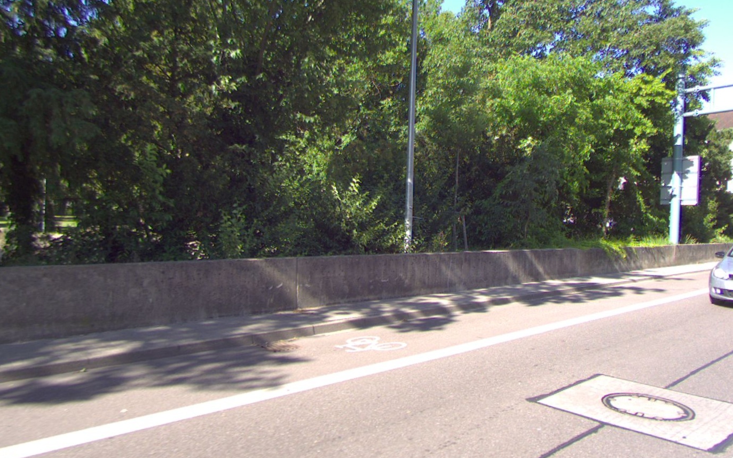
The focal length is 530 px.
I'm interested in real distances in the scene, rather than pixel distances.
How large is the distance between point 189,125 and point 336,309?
3.83 metres

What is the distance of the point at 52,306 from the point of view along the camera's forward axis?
601 cm

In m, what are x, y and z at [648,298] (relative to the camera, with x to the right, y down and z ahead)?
(5.98, 1.42, 11.66)

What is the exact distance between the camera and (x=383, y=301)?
9433 mm

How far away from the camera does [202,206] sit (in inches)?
344

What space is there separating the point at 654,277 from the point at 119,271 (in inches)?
594

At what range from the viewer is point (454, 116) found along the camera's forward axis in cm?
1560

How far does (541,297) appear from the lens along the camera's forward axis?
37.5ft

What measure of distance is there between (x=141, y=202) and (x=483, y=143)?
1275 cm

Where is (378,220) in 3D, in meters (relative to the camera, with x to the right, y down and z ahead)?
(0.25, -0.17, 11.53)

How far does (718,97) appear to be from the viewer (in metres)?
23.1

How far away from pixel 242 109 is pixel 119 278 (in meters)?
4.90

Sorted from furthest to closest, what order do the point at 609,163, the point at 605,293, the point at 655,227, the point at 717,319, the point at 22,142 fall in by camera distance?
1. the point at 655,227
2. the point at 609,163
3. the point at 605,293
4. the point at 717,319
5. the point at 22,142

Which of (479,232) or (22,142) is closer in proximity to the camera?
(22,142)

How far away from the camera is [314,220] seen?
940cm

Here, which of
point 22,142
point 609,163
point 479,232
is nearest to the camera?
point 22,142

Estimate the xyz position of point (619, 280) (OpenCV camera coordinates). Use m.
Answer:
(6.74, 1.32, 14.63)

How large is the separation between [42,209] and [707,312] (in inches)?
441

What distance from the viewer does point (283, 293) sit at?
27.2 ft

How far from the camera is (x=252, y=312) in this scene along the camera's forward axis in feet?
25.9

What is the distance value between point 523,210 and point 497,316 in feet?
29.8

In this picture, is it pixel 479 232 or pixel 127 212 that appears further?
pixel 479 232

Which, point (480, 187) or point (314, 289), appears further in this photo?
point (480, 187)
